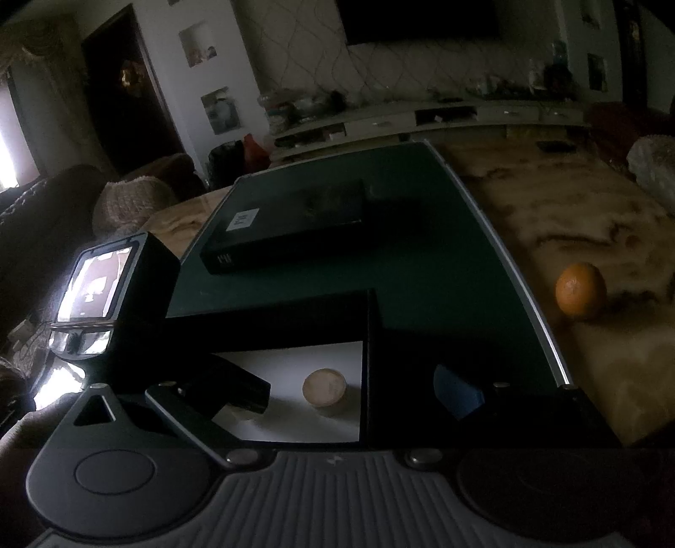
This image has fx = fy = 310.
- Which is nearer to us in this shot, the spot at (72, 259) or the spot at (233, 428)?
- the spot at (233, 428)
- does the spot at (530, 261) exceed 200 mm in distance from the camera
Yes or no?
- yes
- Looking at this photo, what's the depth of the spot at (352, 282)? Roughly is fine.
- 405 mm
